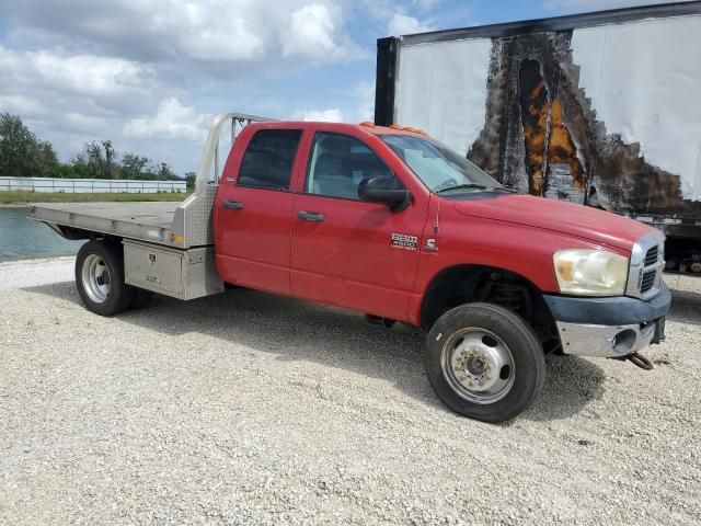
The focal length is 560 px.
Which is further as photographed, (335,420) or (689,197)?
(689,197)

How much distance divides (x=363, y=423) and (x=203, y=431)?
1056mm

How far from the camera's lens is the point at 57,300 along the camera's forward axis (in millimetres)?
7020

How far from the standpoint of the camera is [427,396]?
4367mm

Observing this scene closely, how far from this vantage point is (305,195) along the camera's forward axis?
16.0ft

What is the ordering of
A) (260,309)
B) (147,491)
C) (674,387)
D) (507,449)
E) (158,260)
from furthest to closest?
(260,309), (158,260), (674,387), (507,449), (147,491)

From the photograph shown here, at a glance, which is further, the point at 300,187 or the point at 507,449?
the point at 300,187

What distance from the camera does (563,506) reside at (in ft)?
9.73

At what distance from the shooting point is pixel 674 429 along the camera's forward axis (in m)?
3.92

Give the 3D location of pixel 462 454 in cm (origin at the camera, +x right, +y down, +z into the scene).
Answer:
(69, 117, 346)

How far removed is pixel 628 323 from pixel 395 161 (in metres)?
2.04

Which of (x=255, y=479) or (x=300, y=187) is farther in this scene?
(x=300, y=187)

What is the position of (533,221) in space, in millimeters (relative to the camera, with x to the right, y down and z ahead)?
(1253, -281, 3844)

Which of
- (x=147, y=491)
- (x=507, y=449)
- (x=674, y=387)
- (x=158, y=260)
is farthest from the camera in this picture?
(x=158, y=260)

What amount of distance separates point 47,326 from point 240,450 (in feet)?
11.6

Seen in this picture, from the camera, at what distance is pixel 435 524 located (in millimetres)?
2773

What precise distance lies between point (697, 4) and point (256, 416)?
21.2 ft

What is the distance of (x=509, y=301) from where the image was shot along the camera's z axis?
4.28m

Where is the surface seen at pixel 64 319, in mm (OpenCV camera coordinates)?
(-3136, 618, 6160)

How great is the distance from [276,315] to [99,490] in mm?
3663

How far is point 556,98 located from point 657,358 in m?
3.57

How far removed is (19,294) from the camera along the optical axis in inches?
288

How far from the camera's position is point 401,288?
14.4 feet
